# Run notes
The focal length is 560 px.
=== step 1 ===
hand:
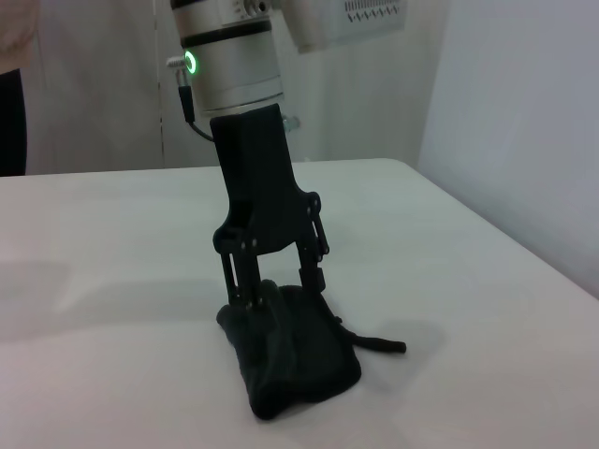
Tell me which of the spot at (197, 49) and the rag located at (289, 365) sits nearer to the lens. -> The spot at (197, 49).
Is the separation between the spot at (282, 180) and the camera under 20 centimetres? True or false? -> False.
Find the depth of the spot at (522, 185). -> Approx. 67.2 centimetres.
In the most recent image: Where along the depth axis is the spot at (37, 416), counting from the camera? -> Approx. 35.3 centimetres.
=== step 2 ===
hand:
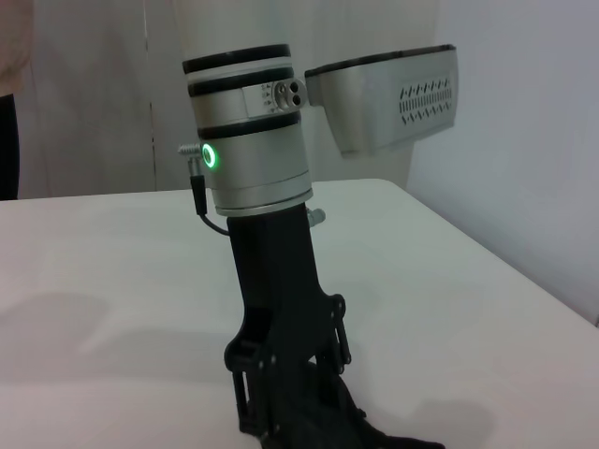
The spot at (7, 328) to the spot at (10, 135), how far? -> Approx. 114.9 centimetres.
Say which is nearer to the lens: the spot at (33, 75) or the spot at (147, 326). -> The spot at (147, 326).
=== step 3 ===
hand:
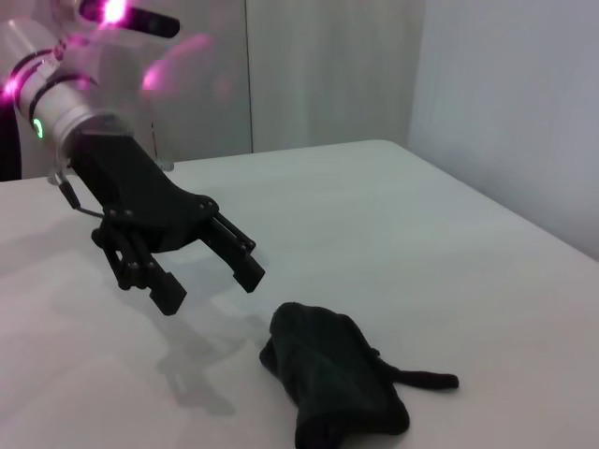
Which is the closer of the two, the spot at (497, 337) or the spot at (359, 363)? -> The spot at (359, 363).
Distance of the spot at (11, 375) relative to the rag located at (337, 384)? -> Approx. 21.9 centimetres.
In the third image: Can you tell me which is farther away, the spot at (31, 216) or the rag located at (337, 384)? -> The spot at (31, 216).
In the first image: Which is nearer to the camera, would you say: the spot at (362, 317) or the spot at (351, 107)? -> The spot at (362, 317).
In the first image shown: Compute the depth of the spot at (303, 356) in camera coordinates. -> Approx. 41.0 centimetres.
